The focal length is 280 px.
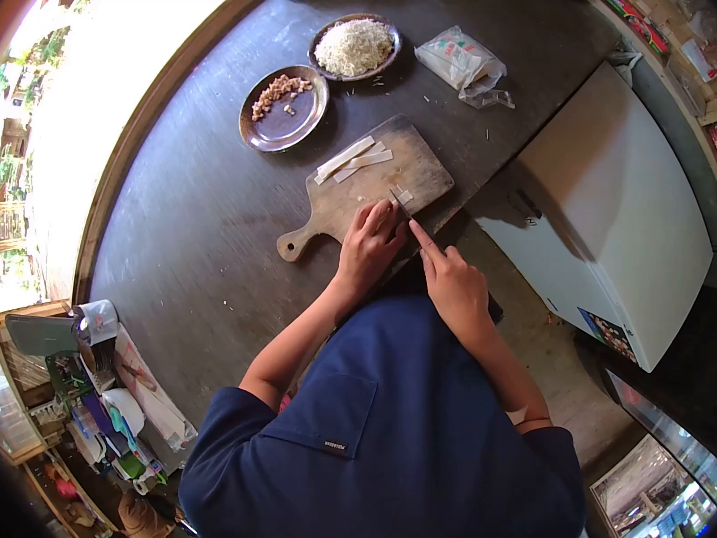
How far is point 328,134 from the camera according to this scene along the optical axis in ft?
1.534

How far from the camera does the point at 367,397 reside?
25.9cm

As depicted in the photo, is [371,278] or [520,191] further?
[520,191]

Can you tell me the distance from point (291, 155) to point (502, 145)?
0.392 metres

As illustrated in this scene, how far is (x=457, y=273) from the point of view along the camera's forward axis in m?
0.359

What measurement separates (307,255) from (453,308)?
27.1 centimetres

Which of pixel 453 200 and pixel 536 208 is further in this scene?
pixel 536 208

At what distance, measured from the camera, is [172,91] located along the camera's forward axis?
1.693 ft

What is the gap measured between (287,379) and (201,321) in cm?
30.9

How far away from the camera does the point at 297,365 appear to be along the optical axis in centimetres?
42.7

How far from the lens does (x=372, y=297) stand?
46.3 centimetres

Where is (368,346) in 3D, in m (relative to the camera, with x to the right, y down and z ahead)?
(0.013, 0.102, 0.352)

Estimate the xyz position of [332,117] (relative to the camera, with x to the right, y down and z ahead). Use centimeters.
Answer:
(-5.2, -28.4, 46.1)

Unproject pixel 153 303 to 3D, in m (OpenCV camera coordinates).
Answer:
(-0.585, 0.104, 0.620)

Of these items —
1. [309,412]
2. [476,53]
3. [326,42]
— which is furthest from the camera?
[326,42]

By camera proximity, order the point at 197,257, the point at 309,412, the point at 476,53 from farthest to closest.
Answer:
1. the point at 197,257
2. the point at 476,53
3. the point at 309,412

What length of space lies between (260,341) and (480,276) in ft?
1.439

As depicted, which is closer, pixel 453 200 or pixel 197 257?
pixel 453 200

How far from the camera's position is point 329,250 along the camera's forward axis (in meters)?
0.488

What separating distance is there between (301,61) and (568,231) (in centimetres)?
71.8

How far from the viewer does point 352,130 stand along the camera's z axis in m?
0.457

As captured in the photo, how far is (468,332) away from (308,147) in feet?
1.368

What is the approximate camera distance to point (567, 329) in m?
1.251
